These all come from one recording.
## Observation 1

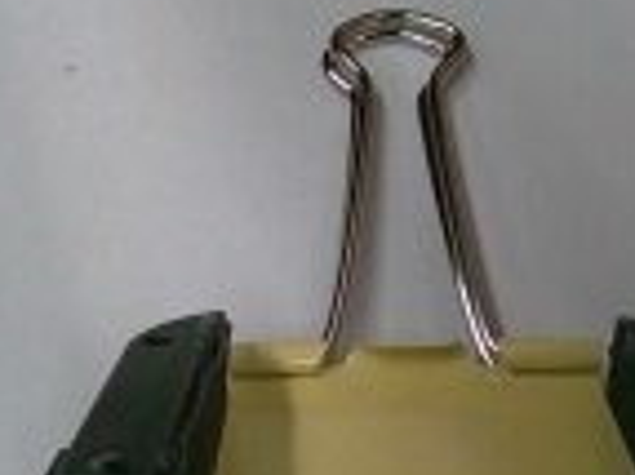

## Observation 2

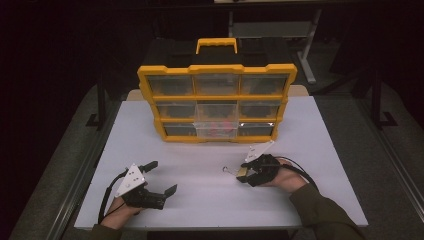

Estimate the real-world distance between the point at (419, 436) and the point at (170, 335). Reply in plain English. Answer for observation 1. I get 2.4 centimetres.
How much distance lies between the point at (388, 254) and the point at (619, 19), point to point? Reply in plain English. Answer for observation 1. Around 4.9 centimetres, point to point.
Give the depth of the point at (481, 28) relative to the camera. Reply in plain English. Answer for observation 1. That's 13.7 centimetres.
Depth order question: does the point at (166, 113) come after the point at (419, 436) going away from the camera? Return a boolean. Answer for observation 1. true
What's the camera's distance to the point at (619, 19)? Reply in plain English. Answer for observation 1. About 13.7 centimetres.
